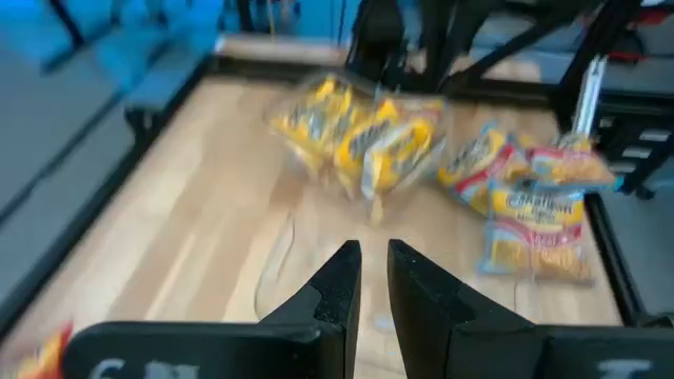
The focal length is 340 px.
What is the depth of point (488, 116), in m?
0.648
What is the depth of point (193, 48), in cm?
263.2
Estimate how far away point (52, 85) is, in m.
2.344
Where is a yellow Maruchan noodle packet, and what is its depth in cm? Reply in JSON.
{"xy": [534, 225], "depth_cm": 42.4}
